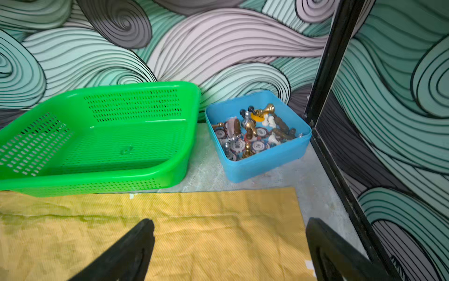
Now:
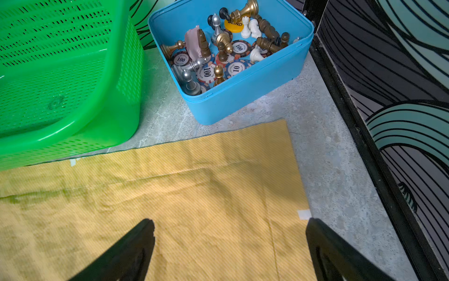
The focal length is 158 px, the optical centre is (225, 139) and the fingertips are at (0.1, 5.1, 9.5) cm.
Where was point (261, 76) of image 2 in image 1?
[278, 154]
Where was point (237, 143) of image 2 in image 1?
[257, 199]
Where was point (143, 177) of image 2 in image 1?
[185, 216]
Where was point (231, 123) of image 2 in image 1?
[253, 183]
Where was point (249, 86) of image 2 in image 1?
[269, 159]
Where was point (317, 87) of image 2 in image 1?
[316, 166]
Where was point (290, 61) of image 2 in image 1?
[297, 147]
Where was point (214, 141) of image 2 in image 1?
[240, 195]
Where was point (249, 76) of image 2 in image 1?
[270, 153]
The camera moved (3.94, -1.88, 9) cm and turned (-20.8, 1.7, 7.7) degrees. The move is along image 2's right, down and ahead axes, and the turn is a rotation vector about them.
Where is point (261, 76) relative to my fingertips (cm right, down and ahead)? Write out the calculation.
In image 1: (278, 154)
Lens distortion: small, but non-square pixels can throw off triangulation
Depth by eye ≈ 19.9 cm
Right of the camera ≈ 4.6 cm
Down from the camera ≈ -7.3 cm
From the fingertips = (right, down, depth) - fingertips = (4.6, -7.3, 19.9) - (0.1, 5.1, 9.5) = (4.5, -12.4, 10.4) cm
Would the fingertips close on that exact spot? no
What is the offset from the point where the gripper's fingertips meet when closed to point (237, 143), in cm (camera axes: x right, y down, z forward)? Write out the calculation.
In image 1: (257, 199)
Lens distortion: small
Without the rotation = (257, 199) rotated by (20.8, -1.7, -7.7) degrees = (254, 135)
Shift in x = 254 - 237 = 17 px
Pixels from centre = 254 - 225 = 29 px
Depth = (focal length · move right - pixels from centre · move ahead) / shift = (158 · 3.94 - 29 · 9) / 17 = (622.52 - 261) / 17 = 361.52 / 17 = 21.3 cm
Right of the camera = (x - centre x) · depth / focal length = (237 - 225) · 21.3 / 158 = 1.6 cm
Down from the camera = (y - centre y) · depth / focal length = (143 - 139) · 21.3 / 158 = 0.5 cm
From the fingertips = (right, down, depth) - fingertips = (1.6, 0.5, 21.3) - (0.1, 5.1, 9.5) = (1.5, -4.6, 11.8) cm
Would the fingertips close on that exact spot? no
